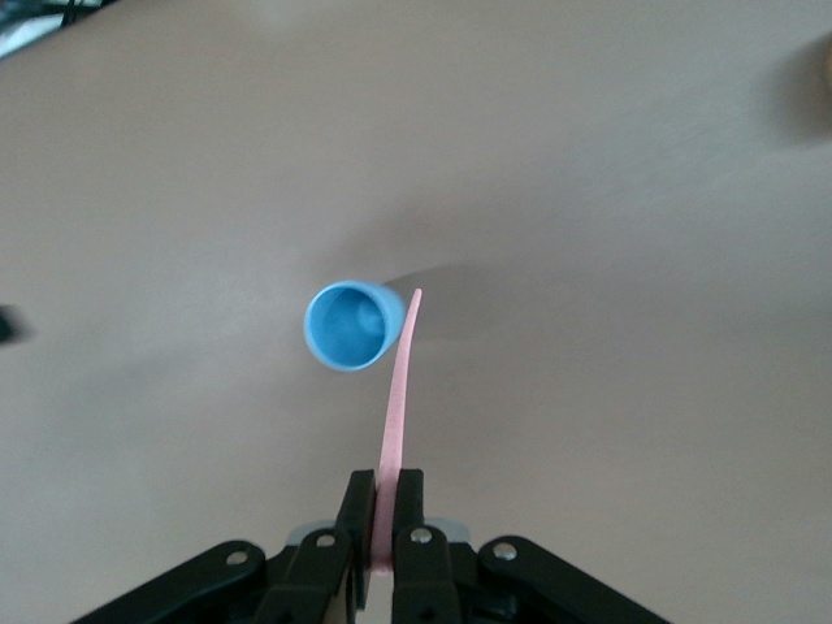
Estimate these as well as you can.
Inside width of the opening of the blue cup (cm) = 7.2
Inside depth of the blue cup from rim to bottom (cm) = 10.2
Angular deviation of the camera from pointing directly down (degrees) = 15
